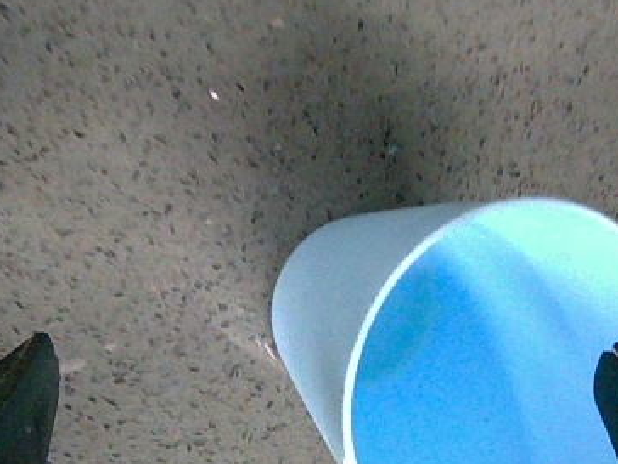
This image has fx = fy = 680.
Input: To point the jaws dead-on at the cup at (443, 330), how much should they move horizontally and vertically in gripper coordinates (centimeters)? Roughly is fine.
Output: right by 5; down by 6
